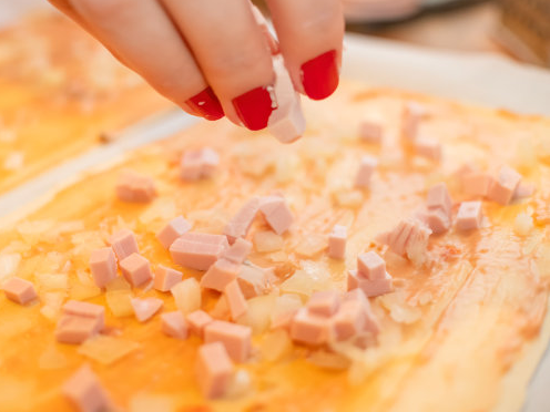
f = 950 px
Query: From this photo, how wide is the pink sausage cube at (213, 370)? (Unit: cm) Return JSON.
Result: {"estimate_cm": 0.8}
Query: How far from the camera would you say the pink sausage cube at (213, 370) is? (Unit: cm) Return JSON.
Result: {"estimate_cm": 19.0}
